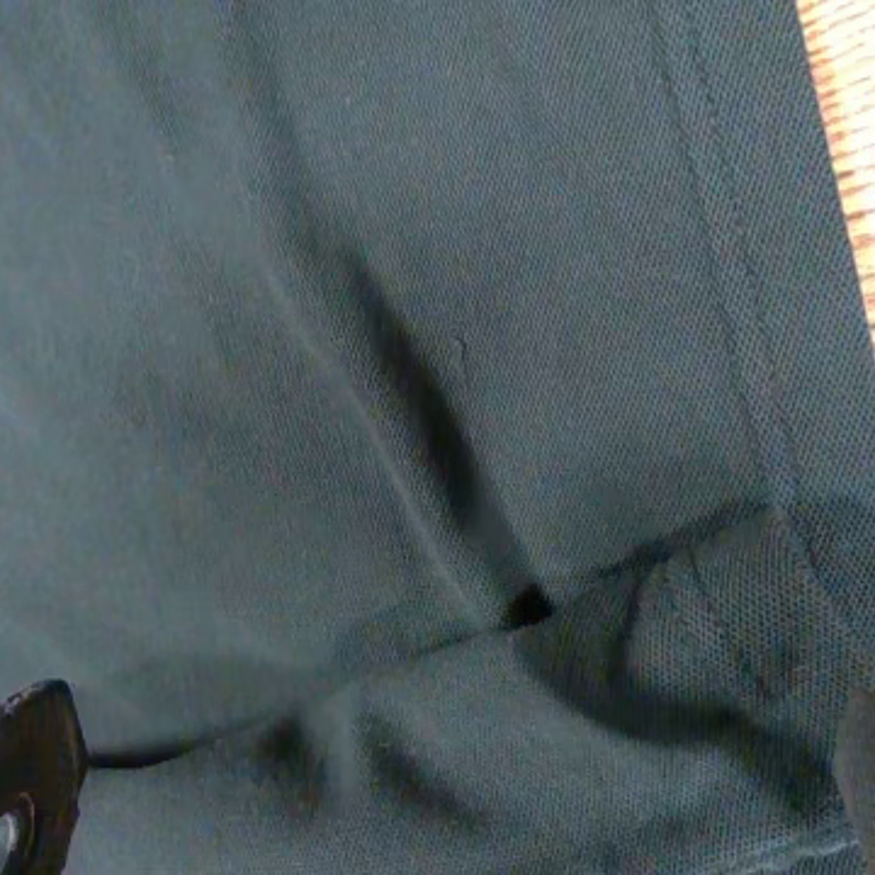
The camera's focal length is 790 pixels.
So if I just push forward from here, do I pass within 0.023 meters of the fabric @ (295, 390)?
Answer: no
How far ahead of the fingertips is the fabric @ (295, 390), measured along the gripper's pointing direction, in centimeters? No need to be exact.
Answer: I'd say 7 centimeters.
